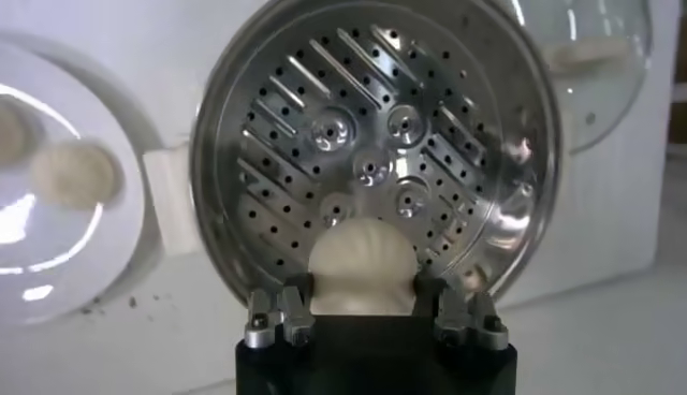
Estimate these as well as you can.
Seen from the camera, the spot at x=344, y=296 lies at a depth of 22.2 cm.
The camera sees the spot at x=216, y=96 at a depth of 24.6 cm.
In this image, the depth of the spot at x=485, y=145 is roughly 36.0 cm.
